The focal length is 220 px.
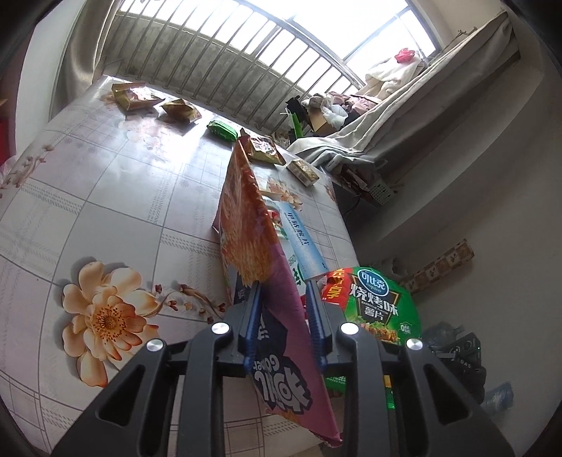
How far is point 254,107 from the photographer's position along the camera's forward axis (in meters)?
1.824

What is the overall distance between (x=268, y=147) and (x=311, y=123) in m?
1.197

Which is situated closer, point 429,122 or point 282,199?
point 282,199

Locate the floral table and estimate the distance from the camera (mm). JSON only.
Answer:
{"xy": [105, 211], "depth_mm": 173}

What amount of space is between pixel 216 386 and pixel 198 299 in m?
0.154

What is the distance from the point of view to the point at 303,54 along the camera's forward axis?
1.431 metres

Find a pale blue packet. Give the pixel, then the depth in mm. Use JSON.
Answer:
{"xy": [302, 243], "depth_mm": 306}

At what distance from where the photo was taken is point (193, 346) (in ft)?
0.219

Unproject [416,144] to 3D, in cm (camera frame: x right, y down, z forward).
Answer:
(90.5, -61.6, 113.8)

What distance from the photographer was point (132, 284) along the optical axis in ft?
0.519

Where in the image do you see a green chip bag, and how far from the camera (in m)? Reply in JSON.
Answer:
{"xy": [379, 306], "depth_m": 0.243}

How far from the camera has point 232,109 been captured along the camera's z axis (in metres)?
1.798

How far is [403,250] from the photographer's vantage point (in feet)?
5.234

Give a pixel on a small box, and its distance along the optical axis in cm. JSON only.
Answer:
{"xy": [303, 171], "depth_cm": 49.9}

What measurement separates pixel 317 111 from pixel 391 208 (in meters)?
0.883

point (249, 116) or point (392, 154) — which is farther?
point (249, 116)

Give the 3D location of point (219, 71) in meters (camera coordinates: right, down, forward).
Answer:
(-0.541, -1.459, 1.439)

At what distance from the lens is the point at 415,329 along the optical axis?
0.777 feet

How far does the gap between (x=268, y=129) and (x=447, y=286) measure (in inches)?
88.24

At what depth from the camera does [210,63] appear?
1354mm

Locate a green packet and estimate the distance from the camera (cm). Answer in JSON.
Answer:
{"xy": [222, 130], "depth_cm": 39.5}

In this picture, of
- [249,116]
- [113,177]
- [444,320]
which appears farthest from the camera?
[249,116]
